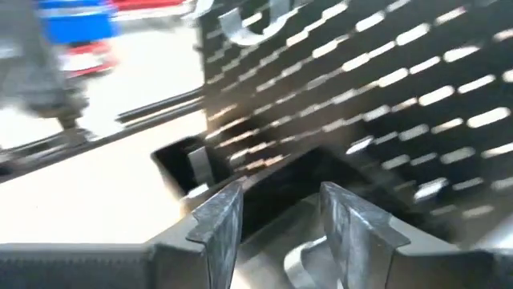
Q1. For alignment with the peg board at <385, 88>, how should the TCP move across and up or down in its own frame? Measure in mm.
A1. right: 71 mm and up: 32 mm

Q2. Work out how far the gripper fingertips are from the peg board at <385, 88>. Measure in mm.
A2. ~106 mm

